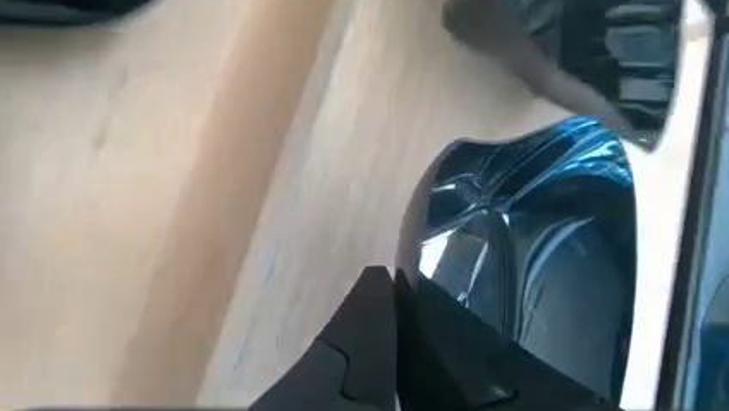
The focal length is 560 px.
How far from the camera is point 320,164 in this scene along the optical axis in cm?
17.2

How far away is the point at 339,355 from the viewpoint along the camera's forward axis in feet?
0.224

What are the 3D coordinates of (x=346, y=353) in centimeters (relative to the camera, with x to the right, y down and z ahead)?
(-0.2, 1.8, 6.9)

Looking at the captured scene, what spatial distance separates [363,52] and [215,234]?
0.079 metres

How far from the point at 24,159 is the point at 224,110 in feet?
0.167

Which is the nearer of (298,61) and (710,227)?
(298,61)

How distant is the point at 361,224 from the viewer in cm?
18.4

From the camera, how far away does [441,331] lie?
7.6 centimetres

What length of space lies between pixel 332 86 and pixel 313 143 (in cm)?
2.0

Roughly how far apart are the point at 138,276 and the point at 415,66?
119mm

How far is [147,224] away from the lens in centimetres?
13.4

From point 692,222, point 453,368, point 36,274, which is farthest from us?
point 692,222

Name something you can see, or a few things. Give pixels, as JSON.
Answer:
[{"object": "shiny plate", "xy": [535, 267]}]

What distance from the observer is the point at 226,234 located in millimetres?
149

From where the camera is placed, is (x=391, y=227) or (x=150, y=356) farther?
(x=391, y=227)

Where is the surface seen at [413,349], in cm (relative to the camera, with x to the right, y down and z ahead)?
(0.7, 2.1, 8.0)

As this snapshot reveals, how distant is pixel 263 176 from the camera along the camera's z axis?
15.8cm

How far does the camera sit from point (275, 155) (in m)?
0.160
